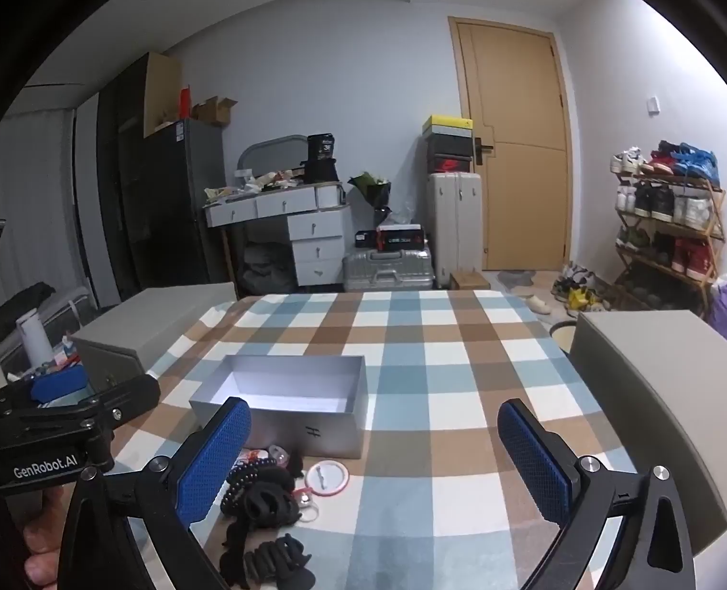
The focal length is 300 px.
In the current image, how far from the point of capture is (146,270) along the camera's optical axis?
199.7 centimetres

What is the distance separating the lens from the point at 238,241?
2159 millimetres

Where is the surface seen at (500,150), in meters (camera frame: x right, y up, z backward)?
(0.984, 1.079, -1.810)

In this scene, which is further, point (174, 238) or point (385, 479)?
point (174, 238)

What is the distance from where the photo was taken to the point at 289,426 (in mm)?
248

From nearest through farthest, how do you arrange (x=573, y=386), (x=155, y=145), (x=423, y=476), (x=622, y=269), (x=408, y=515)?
(x=408, y=515), (x=423, y=476), (x=573, y=386), (x=622, y=269), (x=155, y=145)

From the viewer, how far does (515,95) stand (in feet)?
5.311

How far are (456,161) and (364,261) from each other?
821mm

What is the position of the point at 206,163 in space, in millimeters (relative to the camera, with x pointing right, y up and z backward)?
(-1167, 989, -1809)

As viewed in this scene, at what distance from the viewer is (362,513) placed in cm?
19.7

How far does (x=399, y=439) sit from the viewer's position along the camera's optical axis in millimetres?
278

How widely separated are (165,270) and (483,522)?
2468 millimetres

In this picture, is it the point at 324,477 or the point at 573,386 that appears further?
the point at 573,386

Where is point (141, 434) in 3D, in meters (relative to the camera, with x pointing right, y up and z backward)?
(-0.302, -0.179, -0.277)

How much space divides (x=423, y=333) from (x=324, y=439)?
284 millimetres

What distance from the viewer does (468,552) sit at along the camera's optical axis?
5.79 inches

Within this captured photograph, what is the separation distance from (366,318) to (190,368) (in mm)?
338

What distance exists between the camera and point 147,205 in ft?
5.807

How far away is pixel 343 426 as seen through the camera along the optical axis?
241mm

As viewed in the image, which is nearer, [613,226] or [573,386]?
[573,386]

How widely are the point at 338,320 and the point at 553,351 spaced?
389 mm

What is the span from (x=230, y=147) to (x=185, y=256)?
948 mm

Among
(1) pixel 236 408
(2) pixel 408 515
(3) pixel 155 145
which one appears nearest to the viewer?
(1) pixel 236 408
